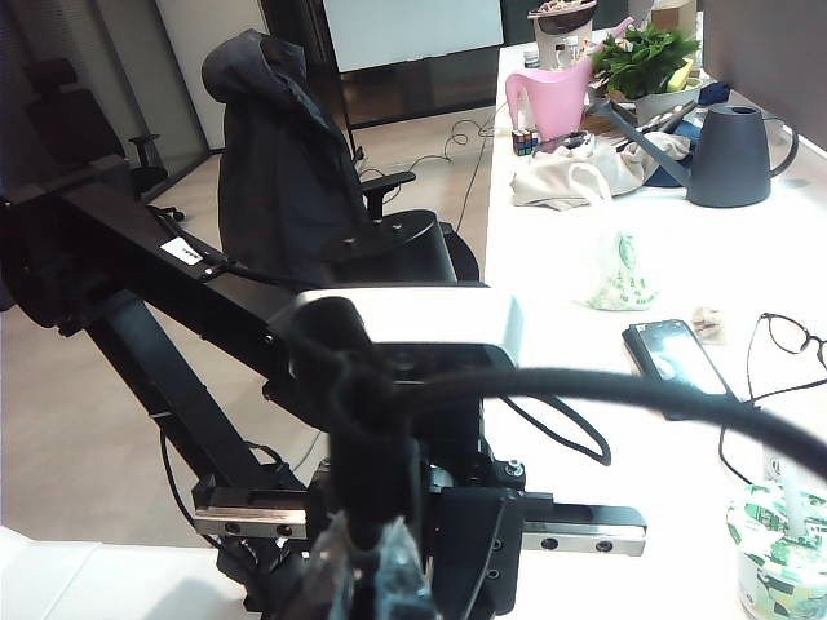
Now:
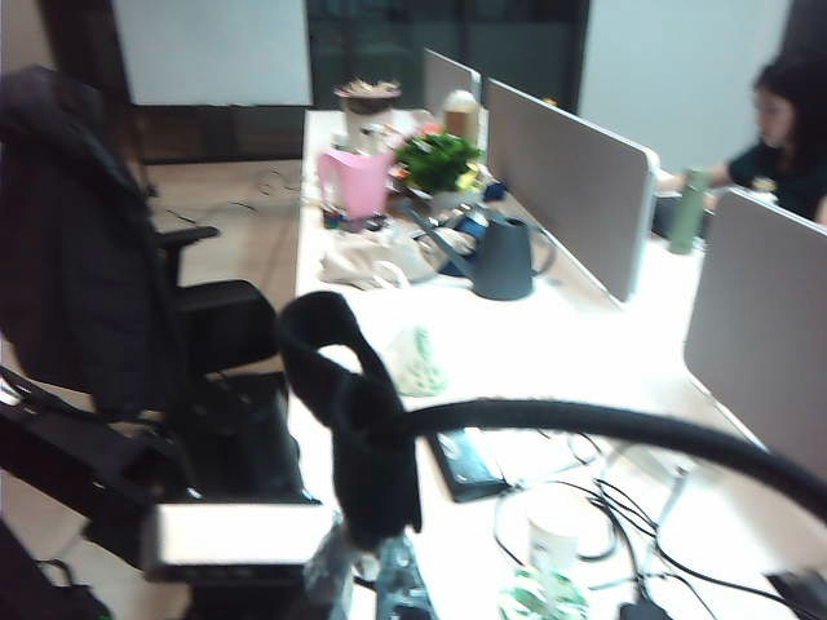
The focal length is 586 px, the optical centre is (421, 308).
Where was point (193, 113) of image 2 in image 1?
[391, 73]
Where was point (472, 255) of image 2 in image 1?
[688, 158]
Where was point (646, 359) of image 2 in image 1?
out of view
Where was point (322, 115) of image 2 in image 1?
[514, 48]
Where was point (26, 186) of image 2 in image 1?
[247, 140]
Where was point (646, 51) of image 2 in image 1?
out of view
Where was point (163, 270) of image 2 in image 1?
[365, 209]
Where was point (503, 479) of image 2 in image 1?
[730, 396]
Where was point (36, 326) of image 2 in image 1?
[265, 267]
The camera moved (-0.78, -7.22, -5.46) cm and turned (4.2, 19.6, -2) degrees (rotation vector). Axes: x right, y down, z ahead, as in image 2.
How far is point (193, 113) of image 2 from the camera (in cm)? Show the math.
Match in image 1: (391, 73)
Lens distortion: small
Corrected for the turn = (391, 73) rotated by (-4.2, -19.6, 2) degrees = (190, 101)
Shift in y = 101 - 113 = -12 px
Pixels from centre = 101 - 308 = -207 px
Depth = (focal length * move down - pixels from centre * move ahead) / shift = (586 * (-7.22) - (-207) * (-5.46)) / (-12) = (-4230.92 - 1130.22) / (-12) = -5361.14 / (-12) = 446.8 cm
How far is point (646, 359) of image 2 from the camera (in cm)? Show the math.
Match in image 1: out of view, so can't triangulate
Estimated depth ~ 110.8 cm
